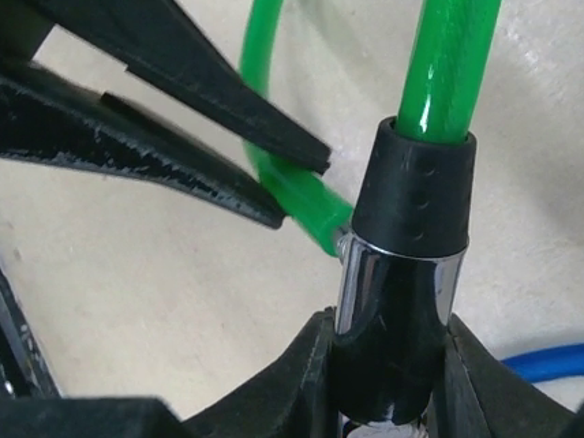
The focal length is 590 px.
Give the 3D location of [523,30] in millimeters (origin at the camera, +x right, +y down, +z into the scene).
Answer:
(88, -72, 212)

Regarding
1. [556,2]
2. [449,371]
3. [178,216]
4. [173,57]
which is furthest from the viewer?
[178,216]

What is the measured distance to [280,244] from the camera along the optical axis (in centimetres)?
28.3

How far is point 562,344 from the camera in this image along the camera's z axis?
0.212 meters

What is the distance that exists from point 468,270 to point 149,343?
0.185 meters

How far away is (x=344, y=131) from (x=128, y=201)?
0.137m

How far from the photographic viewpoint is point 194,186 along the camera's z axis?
14.1 centimetres

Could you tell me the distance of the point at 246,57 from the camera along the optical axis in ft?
0.858

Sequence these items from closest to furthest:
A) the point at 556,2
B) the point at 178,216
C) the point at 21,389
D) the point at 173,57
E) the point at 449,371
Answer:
the point at 449,371
the point at 173,57
the point at 556,2
the point at 178,216
the point at 21,389

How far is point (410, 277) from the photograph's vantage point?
3.97 inches

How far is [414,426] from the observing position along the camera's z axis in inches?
4.45

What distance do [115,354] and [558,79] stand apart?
10.81 inches

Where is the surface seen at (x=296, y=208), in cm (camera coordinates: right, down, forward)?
(0.2, -0.3, 15.2)

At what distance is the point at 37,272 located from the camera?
0.386 meters

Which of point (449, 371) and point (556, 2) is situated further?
point (556, 2)

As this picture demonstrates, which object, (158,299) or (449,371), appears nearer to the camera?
(449,371)

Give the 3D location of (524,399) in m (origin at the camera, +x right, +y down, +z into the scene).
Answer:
(0.034, 0.026, 0.082)

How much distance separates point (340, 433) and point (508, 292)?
13.0 cm

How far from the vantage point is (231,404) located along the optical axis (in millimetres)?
88

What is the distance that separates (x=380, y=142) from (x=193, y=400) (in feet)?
0.832

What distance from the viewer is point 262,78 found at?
0.263 m

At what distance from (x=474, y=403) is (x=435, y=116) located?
0.145 ft

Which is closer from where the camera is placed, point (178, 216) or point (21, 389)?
point (178, 216)
